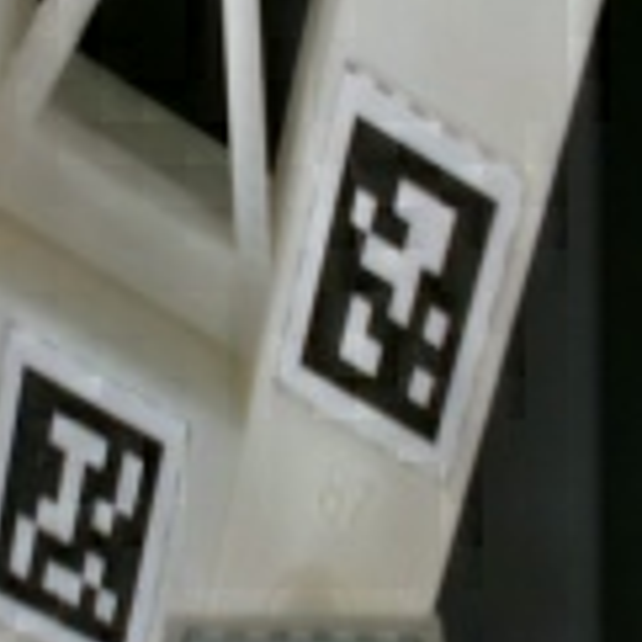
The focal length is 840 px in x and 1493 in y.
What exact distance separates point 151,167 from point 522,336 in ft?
0.42

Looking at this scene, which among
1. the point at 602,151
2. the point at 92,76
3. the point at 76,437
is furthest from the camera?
the point at 602,151

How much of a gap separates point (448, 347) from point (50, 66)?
0.186ft

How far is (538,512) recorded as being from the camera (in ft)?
0.76

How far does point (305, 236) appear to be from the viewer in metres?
0.11

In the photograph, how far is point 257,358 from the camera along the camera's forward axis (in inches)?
4.37

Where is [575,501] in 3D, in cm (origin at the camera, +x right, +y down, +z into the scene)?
(6.8, 2.7, 23.1)

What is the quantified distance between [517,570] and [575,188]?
0.196 feet

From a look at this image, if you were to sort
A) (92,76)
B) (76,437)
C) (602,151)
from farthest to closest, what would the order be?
(602,151) → (92,76) → (76,437)

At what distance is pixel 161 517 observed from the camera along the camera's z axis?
0.373 feet

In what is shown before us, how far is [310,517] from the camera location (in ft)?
0.37

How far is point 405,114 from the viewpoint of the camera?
106 mm

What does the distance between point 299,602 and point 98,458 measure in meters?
0.03

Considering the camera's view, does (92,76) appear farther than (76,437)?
Yes

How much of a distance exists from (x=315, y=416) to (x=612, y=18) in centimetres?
12.9

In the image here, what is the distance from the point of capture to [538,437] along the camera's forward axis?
227 mm

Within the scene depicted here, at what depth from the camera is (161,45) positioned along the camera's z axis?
199 mm

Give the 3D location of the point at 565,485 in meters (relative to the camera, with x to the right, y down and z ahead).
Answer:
(0.064, 0.025, 0.230)

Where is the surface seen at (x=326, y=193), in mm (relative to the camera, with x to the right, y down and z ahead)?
(1, -9, 107)

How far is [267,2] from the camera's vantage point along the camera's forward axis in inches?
7.86

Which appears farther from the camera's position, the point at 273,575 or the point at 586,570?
the point at 586,570

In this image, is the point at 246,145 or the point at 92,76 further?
the point at 92,76
